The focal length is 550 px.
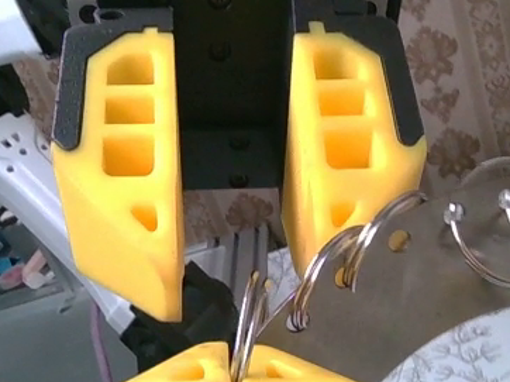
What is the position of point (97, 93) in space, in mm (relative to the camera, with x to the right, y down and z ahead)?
(-35, -21, 119)

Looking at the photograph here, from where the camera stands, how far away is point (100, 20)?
5.40 inches

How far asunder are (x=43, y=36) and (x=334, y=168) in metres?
0.221

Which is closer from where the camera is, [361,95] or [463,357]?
[361,95]

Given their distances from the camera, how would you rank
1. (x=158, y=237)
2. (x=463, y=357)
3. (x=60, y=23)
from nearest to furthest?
(x=158, y=237) → (x=60, y=23) → (x=463, y=357)

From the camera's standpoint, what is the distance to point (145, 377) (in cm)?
8.0

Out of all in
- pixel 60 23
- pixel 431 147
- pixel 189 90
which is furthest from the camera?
pixel 431 147

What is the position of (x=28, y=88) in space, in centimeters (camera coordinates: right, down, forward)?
(-28.4, -12.9, 67.0)

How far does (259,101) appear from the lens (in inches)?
6.52

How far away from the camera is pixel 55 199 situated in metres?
0.420

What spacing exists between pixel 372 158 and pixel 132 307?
329 mm

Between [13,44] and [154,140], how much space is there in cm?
24.1

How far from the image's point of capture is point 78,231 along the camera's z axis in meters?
0.113

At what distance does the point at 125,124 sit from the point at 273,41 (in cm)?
5.4

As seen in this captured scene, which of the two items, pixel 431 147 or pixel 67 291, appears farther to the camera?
pixel 67 291

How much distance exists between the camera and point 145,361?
42.1 centimetres

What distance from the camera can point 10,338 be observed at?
751 millimetres

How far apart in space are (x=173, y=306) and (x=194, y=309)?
1.110 feet

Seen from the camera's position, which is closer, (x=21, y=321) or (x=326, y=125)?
(x=326, y=125)

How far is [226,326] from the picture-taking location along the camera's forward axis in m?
0.440

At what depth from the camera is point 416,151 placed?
117 mm

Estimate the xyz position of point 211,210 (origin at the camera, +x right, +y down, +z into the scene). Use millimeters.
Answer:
(-61, 27, 773)
